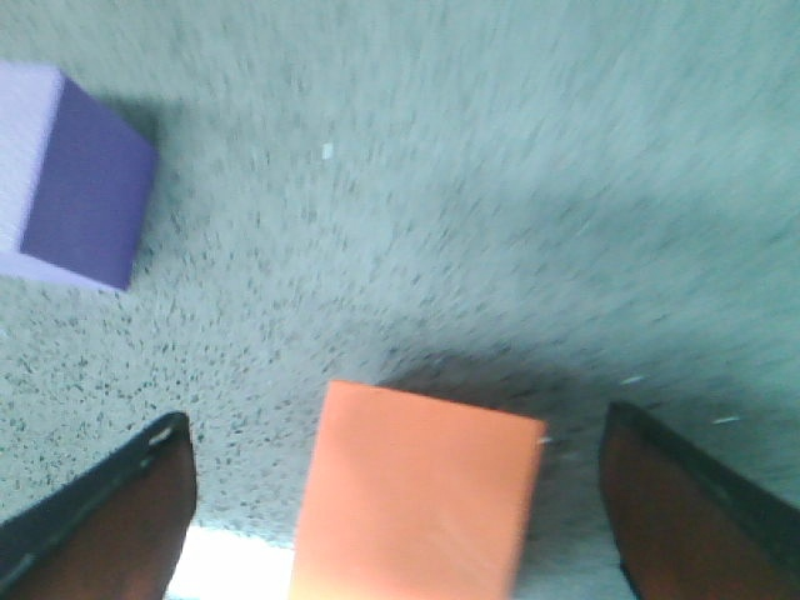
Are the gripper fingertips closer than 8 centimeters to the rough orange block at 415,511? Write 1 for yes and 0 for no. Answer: 1
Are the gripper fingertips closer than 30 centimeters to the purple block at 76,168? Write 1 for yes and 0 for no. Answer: 1
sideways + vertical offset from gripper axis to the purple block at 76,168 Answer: left 11.0 centimeters and up 3.5 centimeters
